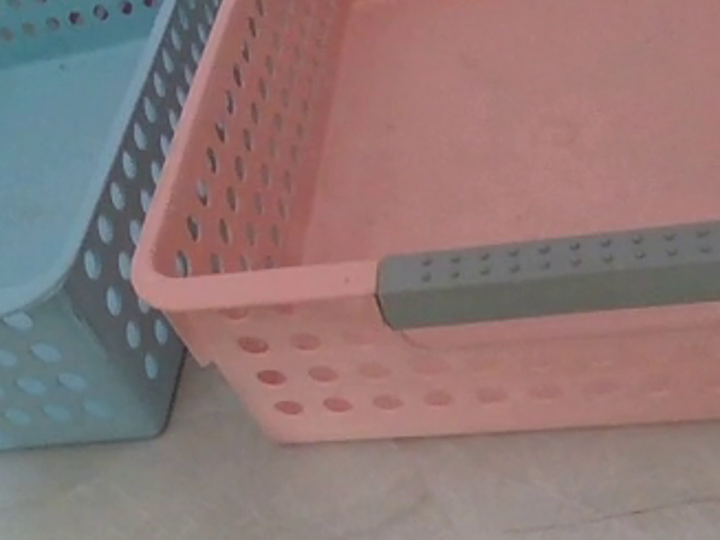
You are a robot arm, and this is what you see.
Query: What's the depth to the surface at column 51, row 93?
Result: 465 mm
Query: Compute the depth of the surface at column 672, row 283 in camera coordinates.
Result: 181 mm
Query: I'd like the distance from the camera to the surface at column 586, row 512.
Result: 231 mm
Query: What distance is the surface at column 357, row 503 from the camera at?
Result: 250 mm
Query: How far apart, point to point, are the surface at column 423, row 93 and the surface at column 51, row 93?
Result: 210 mm
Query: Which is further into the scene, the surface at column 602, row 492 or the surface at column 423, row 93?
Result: the surface at column 423, row 93
